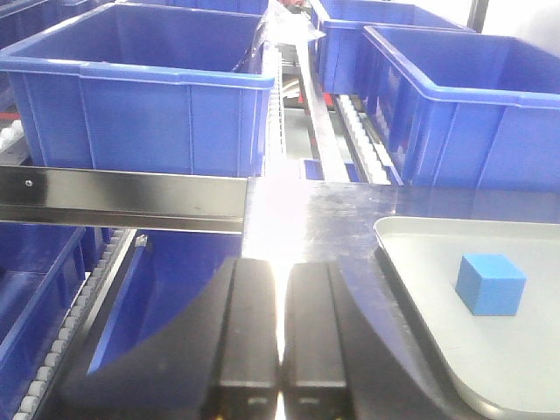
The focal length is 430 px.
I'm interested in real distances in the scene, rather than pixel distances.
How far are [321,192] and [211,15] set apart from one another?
0.56 meters

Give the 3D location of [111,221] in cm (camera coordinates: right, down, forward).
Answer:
(-22.8, 4.4, 63.4)

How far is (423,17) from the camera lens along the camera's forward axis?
1.13 metres

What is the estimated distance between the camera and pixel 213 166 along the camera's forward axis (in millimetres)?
610

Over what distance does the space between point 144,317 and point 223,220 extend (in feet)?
1.81

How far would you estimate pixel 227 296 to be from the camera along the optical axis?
0.10m

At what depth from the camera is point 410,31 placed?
2.982 ft

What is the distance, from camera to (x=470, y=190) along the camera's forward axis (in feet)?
1.96

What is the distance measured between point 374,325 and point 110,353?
687 millimetres

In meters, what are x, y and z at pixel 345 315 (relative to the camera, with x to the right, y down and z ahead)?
(0.016, 0.027, 0.094)

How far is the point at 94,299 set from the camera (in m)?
1.23

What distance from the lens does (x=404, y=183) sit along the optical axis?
0.64 m

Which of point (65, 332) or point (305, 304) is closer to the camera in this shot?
point (305, 304)

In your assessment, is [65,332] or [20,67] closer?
[20,67]

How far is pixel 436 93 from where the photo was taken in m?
0.55

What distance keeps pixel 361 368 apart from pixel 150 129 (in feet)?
1.76

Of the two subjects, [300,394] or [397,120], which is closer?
[300,394]

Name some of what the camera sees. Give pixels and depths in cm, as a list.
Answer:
- shelf (123, 198): 61.4 cm
- tray (420, 241): 45.4 cm
- blue block (490, 282): 33.3 cm
